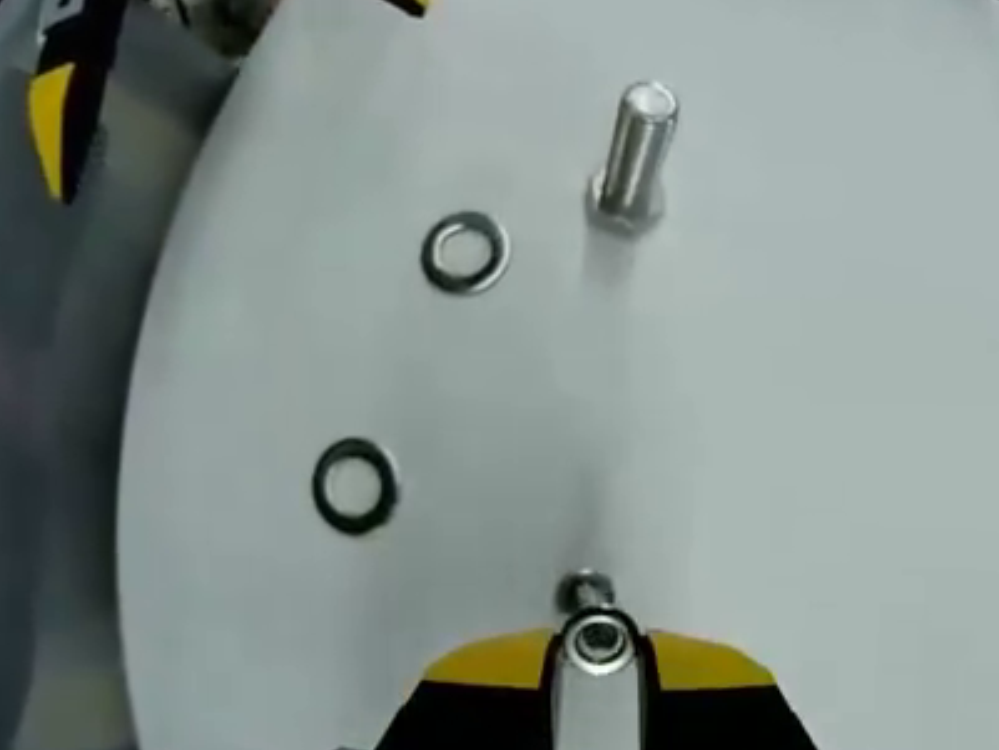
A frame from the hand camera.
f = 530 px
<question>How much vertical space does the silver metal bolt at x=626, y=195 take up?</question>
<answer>around 6.6 cm</answer>
